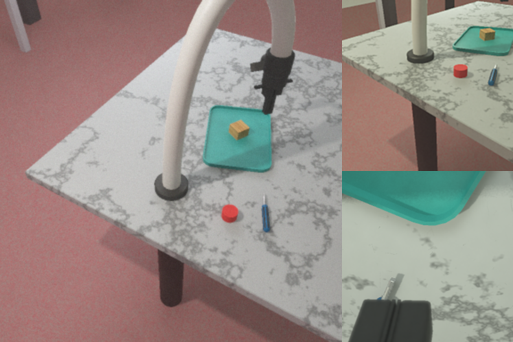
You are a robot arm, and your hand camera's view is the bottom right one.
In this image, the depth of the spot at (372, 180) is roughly 245 millimeters.
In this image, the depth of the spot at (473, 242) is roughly 281 millimeters.
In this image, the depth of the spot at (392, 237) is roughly 289 millimeters.
